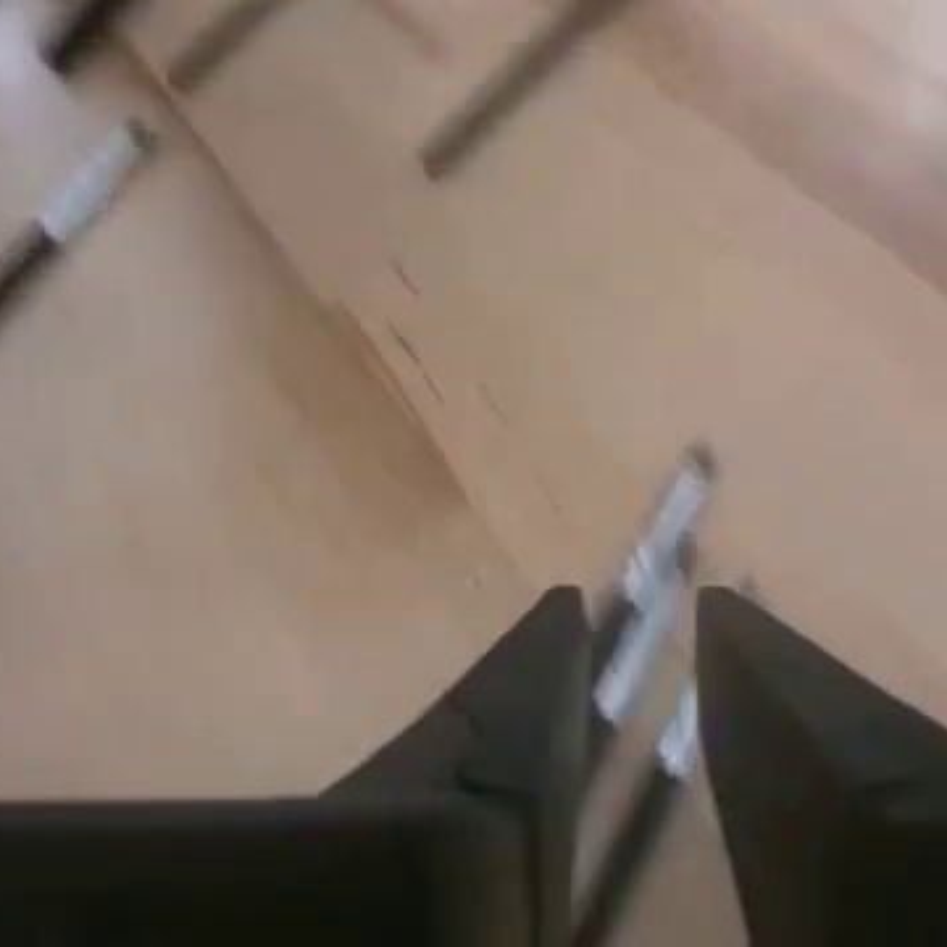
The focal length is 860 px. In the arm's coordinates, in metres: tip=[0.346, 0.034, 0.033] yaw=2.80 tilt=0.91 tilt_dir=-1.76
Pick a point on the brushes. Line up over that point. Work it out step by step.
Brushes: pixel (653, 611)
Where the gripper would land: (676, 722)
Error right in the image ≈ -0.003 m
Error up in the image ≈ 0.021 m
Image right, in the arm's axes = (cos(yaw), sin(yaw)) = (cos(2.80), sin(2.80)) = (-0.942, 0.335)
Image up, in the arm's axes = (-sin(yaw), cos(yaw)) = (-0.335, -0.942)
Move = error right × image right + error up × image up = -0.003 × (-0.942, 0.335) + 0.021 × (-0.335, -0.942) = (-0.004, -0.021) m
Target = tip + move = (0.346, 0.034) + (-0.004, -0.021) = (0.342, 0.013) m
Distance to move = √((-0.004)² + (-0.021)²) = 0.021 m
Lined up before the move (within 0.02 m)? 0.021 ≥ 0.02, so no
